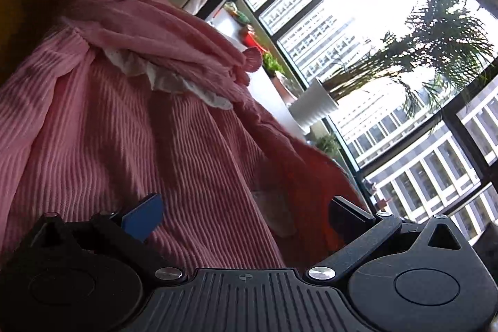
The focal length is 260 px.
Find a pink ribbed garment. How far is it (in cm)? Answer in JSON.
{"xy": [74, 138], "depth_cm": 12.9}
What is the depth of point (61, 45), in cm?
13.2
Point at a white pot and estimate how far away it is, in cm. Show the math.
Position in the image: (313, 104)
Edge pixels: (302, 94), (320, 119)
Apparent span = sqrt((320 - 302)^2 + (119 - 94)^2) = 31 px
Real span ≈ 24.5 cm
Distance = focal length * real span / apparent span = 260 * 24.5 / 31 = 205.5 cm
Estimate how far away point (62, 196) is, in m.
0.105
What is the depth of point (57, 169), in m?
0.109
